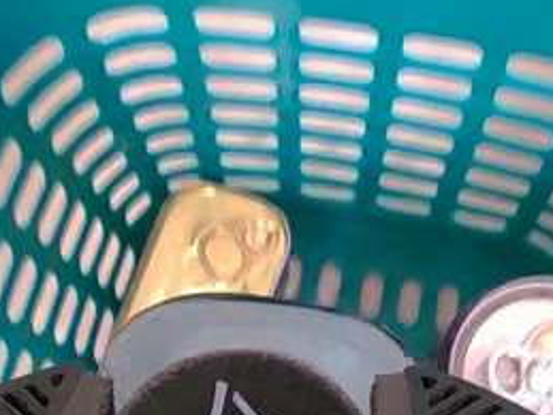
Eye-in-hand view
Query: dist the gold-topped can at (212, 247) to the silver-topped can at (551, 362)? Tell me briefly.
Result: ~16.2 cm
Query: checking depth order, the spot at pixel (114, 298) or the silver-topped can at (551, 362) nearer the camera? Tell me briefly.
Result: Should be the silver-topped can at (551, 362).
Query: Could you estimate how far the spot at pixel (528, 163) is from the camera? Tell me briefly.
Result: 31.3 cm from the camera.
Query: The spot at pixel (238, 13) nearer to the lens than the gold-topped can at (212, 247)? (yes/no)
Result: Yes
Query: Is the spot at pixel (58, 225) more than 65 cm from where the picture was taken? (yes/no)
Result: No
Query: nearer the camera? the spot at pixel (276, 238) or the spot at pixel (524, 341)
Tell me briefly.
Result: The spot at pixel (524, 341) is the nearer one.
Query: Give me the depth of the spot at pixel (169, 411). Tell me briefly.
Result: Estimated at 11.1 cm.
